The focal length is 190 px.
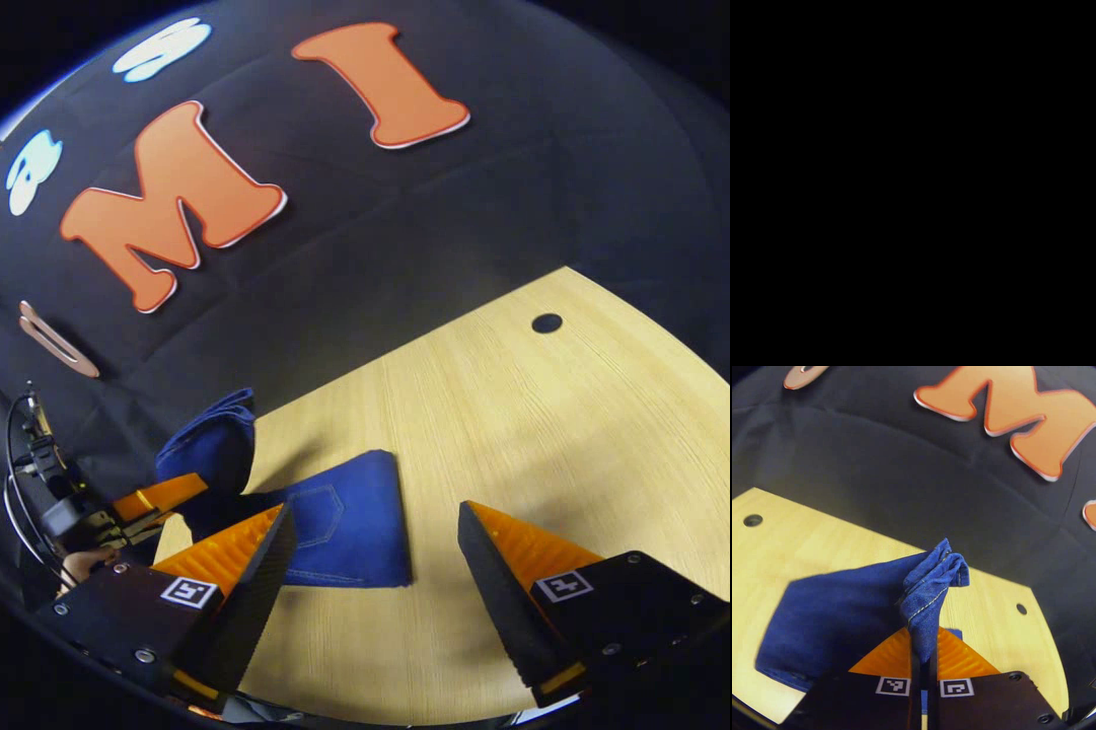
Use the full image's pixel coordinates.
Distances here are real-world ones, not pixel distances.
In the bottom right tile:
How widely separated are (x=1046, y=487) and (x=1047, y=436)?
146 millimetres

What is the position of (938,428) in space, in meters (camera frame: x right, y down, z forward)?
(0.043, -0.264, 0.294)

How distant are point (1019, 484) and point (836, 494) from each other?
45.4cm

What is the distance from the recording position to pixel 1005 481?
362mm

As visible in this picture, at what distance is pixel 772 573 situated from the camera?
12.44 inches

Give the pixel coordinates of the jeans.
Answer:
[832, 615]

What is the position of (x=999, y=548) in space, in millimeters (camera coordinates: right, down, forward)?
(254, 1, 522)

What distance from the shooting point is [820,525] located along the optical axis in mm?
486

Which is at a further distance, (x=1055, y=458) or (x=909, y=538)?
(x=909, y=538)

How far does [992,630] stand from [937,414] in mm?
559

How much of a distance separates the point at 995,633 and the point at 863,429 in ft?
2.009

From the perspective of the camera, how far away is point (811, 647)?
0.194 meters

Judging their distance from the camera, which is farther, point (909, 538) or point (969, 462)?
point (909, 538)

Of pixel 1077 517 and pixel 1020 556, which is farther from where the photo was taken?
pixel 1020 556

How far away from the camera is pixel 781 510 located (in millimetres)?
454

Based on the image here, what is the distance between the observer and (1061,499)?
0.361 meters

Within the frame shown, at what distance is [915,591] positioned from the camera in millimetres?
122

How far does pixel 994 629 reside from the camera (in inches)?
15.90
